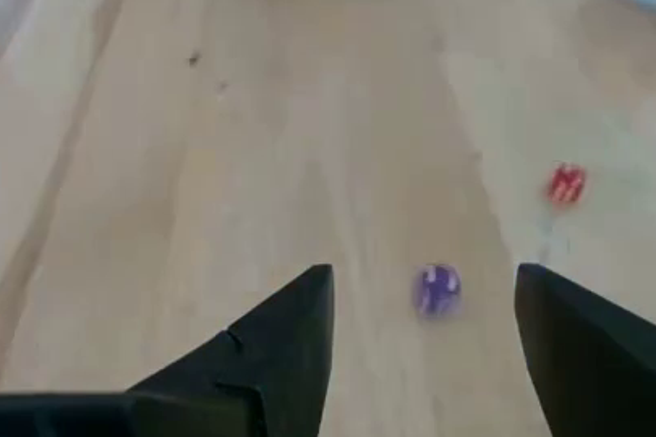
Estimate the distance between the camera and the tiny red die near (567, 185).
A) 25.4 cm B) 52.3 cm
A) 25.4 cm
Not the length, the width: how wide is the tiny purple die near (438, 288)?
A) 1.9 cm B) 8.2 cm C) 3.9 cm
A) 1.9 cm
